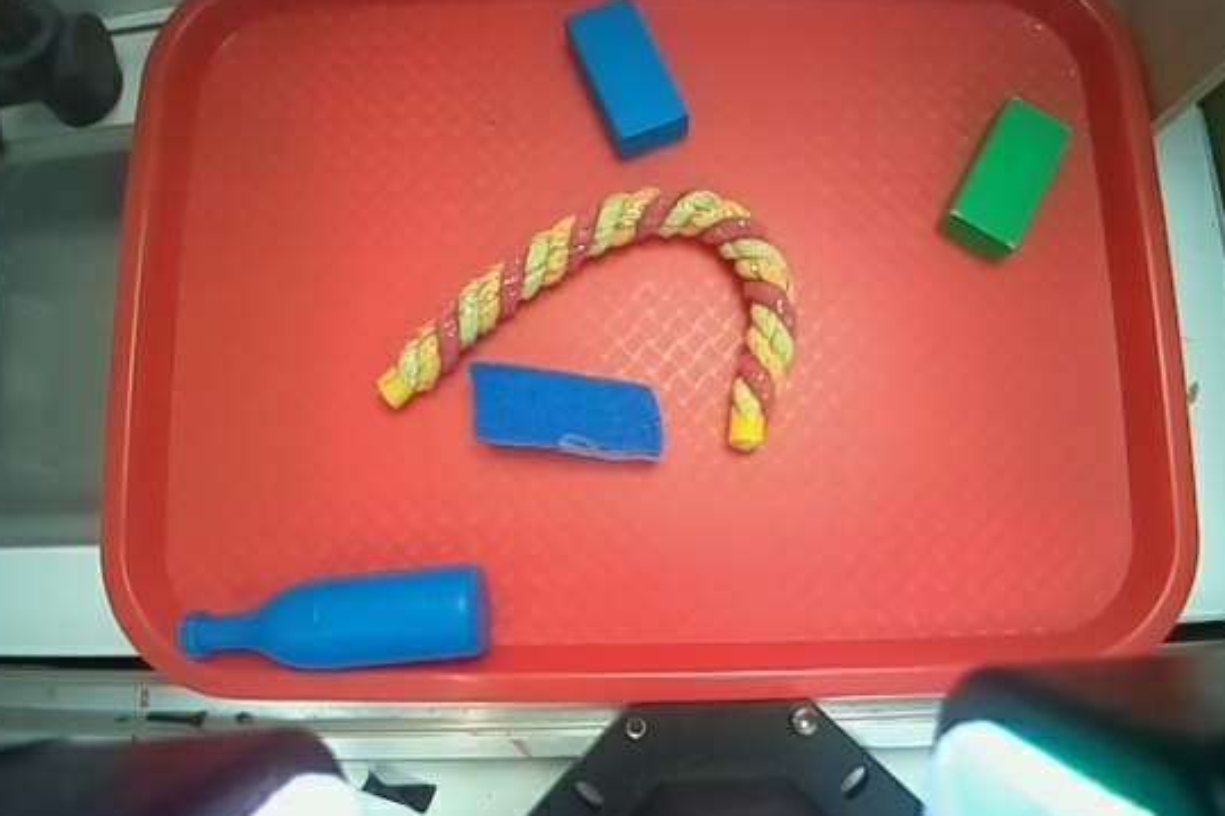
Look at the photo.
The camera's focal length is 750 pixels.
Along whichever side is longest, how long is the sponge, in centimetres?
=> Maybe 6.7 cm.
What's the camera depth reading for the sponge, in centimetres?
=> It's about 26.5 cm away.
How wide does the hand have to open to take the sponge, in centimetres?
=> Approximately 2.8 cm.
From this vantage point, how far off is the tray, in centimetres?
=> It's about 28.2 cm away.
